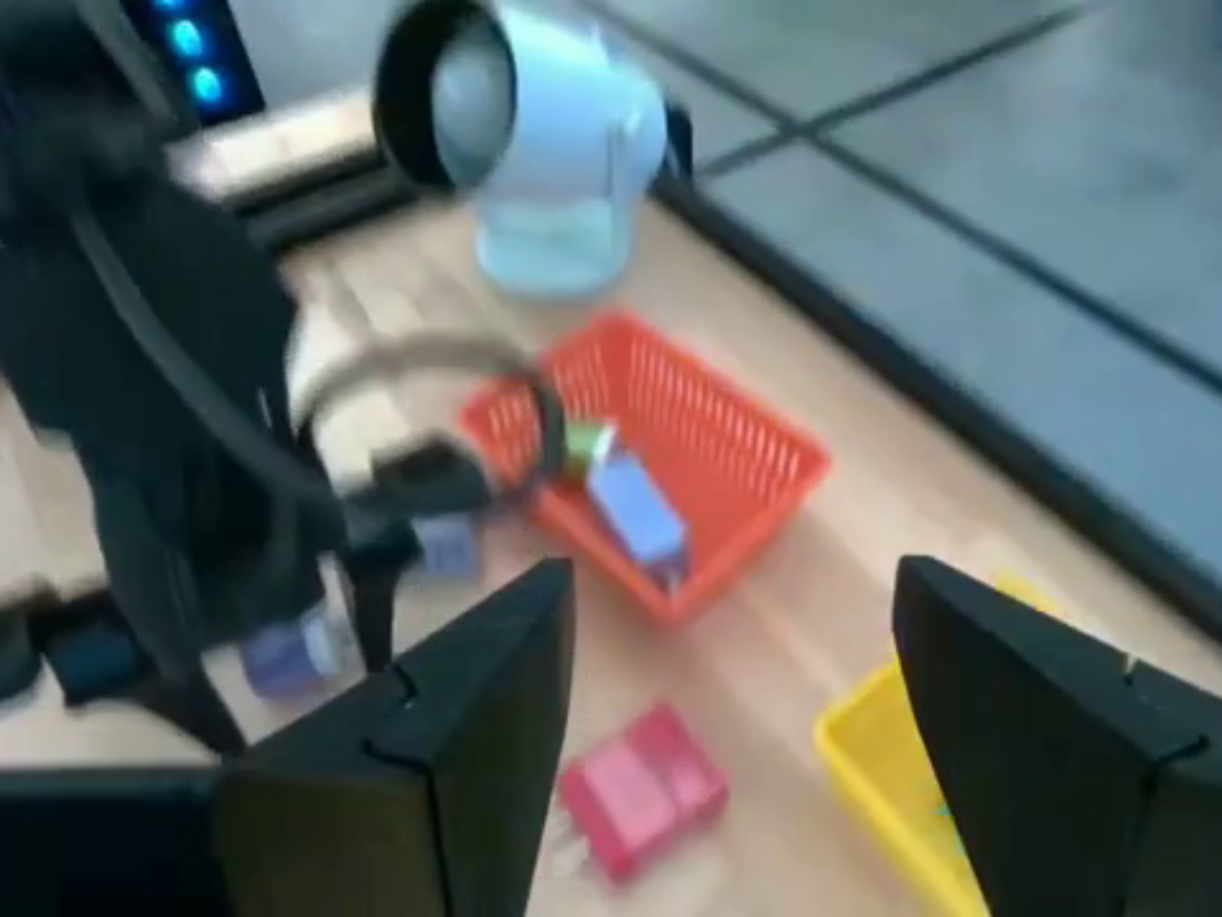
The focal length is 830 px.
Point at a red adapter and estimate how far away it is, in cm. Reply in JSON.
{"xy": [645, 788], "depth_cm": 31.9}
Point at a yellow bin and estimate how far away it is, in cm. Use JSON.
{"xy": [869, 742], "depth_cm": 33.3}
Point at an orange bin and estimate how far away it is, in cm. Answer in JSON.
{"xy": [734, 462], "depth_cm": 43.6}
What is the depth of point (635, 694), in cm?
37.1
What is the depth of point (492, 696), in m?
0.071
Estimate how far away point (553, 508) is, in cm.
37.4
